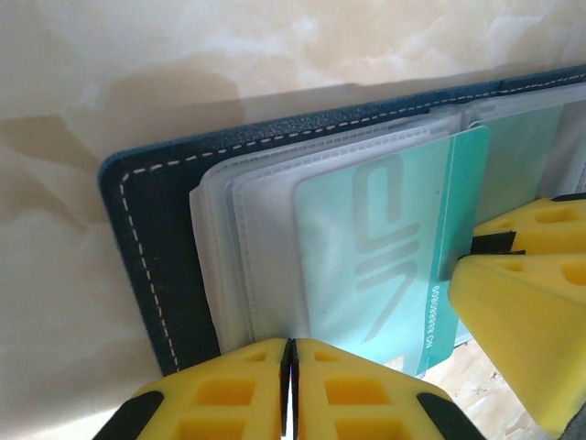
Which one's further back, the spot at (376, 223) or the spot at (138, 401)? The spot at (376, 223)
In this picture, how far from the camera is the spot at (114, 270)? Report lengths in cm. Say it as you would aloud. Seven centimetres
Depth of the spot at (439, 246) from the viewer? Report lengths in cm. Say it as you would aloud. Ten centimetres
